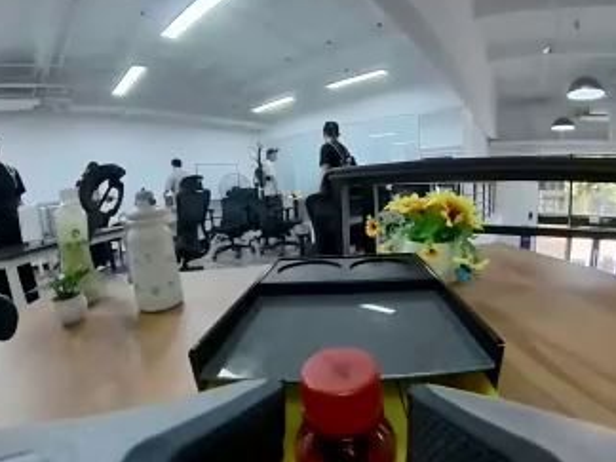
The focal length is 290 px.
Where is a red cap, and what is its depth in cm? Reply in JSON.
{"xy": [337, 377], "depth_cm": 9.8}
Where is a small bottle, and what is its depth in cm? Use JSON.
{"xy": [345, 453], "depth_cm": 9.2}
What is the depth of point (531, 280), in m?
0.465
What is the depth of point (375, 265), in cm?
35.9
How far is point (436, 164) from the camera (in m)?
0.954
